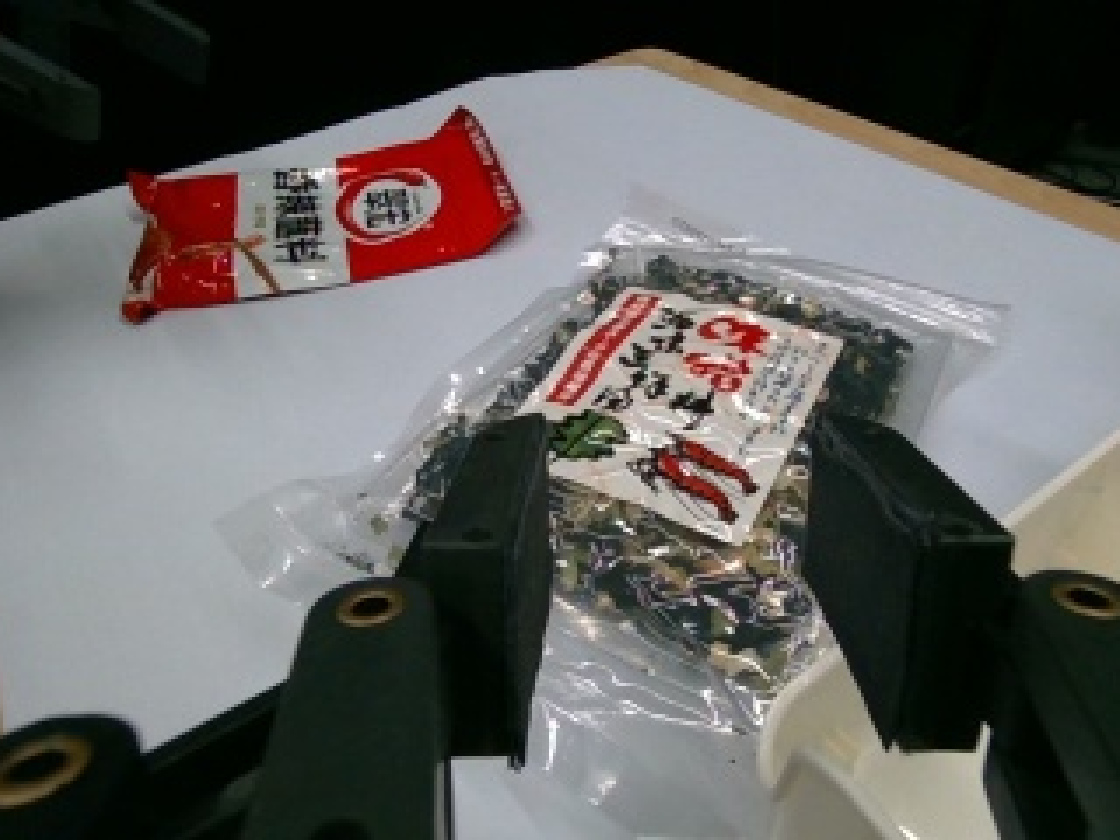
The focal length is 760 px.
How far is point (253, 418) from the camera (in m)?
0.327
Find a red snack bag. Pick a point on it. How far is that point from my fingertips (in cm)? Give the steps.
Where the fingertips would meet: pixel (675, 464), depth ≈ 11.2 cm
Red snack bag: pixel (299, 229), depth ≈ 43.6 cm
Forward = object depth - fingertip depth = 43.6 - 11.2 = 32.4 cm
Right of the fingertips ≈ -19.0 cm
Down from the fingertips ≈ -11.6 cm
Total distance = sqrt(forward^2 + right^2 + down^2) = sqrt(32.4^2 + (-19.0)^2 + (-11.6)^2) = 39.3 cm
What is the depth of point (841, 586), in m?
0.090
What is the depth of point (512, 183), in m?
0.477
